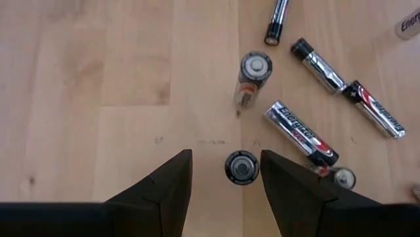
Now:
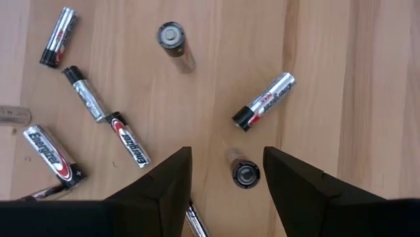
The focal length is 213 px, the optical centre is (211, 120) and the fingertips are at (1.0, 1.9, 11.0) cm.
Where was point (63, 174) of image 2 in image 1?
[324, 149]
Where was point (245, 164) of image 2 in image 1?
out of view
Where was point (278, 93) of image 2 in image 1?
out of view
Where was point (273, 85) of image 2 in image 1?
out of view
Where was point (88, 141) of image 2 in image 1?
[319, 118]
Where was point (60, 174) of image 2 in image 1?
[321, 149]
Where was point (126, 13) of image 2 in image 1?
out of view
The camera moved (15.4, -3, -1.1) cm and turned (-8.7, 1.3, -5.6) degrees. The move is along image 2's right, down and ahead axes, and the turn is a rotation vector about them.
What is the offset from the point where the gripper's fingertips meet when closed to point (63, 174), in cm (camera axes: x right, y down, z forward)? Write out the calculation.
Match in image 1: (324, 149)
Lens distortion: small
With the camera's turn undone = (324, 149) rotated by (8.7, -1.3, 5.6) degrees = (315, 127)
Disparity in x = 315 - 63 = 252 px
Pixels from centre = 315 - 211 = 104 px
Depth = (focal length * move right - pixels from centre * move ahead) / disparity = (213 * 15.4 - 104 * (-1.1)) / 252 = (3280.2 - (-114.4)) / 252 = 3394.6 / 252 = 13.5 cm
Right of the camera = (x - centre x) * depth / focal length = (63 - 211) * 13.5 / 213 = -9.4 cm
Down from the camera = (y - centre y) * depth / focal length = (174 - 120) * 13.5 / 213 = 3.4 cm
From the fingertips = (right, down, depth) - fingertips = (-9.4, 3.4, 13.5) - (1.0, 1.9, 11.0) = (-10.4, 1.5, 2.5) cm
Between the fingers? no
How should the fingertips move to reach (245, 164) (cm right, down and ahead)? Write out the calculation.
Match in image 1: out of view, so can't triangulate
Depth by eye: about 9.3 cm
Right of the camera = (x - centre x) * depth / focal length = (245 - 211) * 9.3 / 213 = 1.5 cm
Down from the camera = (y - centre y) * depth / focal length = (164 - 120) * 9.3 / 213 = 1.9 cm
From the fingertips = (right, down, depth) - fingertips = (1.5, 1.9, 9.3) - (1.0, 1.9, 11.0) = (0.5, 0.0, -1.7) cm
Between the fingers? yes
